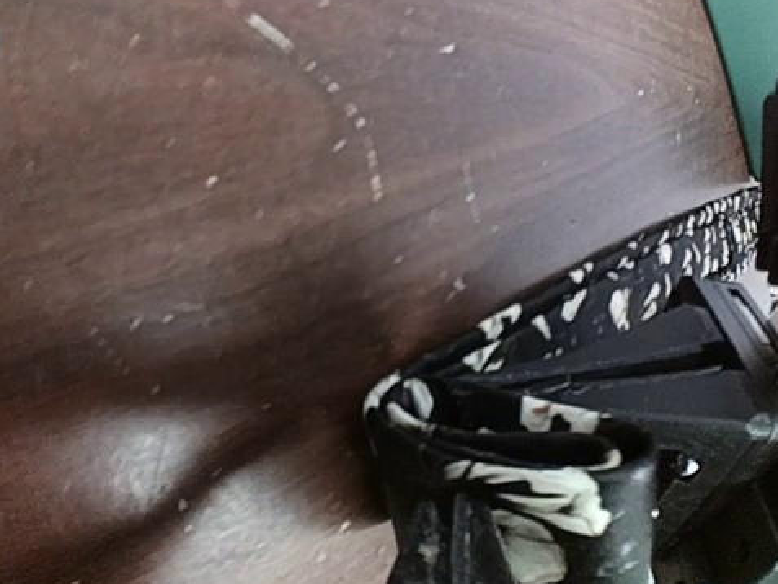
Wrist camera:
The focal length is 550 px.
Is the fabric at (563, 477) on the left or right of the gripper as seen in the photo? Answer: Hmm, right.
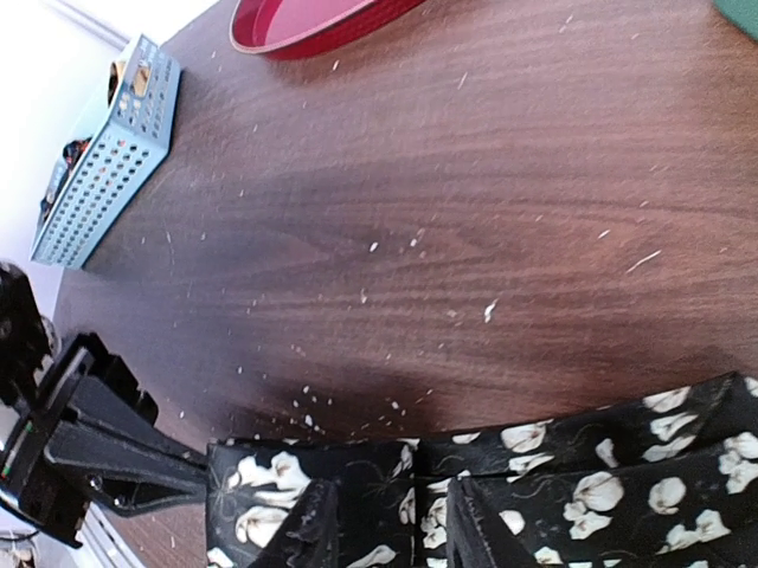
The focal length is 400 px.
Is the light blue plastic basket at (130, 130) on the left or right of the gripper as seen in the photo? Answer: Hmm, left.
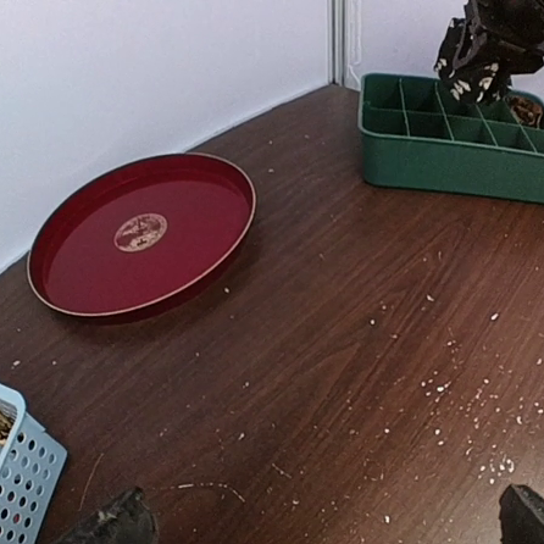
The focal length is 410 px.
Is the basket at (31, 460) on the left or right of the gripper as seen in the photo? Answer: Hmm, left.
